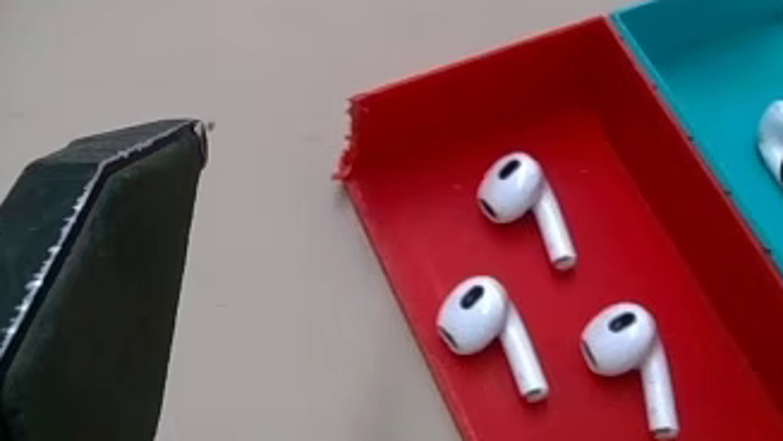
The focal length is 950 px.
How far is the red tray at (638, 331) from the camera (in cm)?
20.2
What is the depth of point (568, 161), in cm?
23.8
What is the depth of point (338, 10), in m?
0.265
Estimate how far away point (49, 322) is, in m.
0.062
